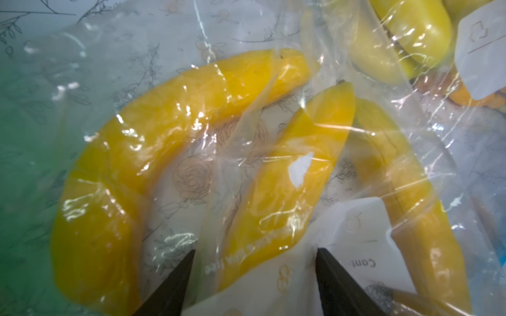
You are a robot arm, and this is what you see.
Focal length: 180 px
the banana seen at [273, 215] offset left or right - right by 0.8 centimeters
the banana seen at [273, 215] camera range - 8.5 centimeters
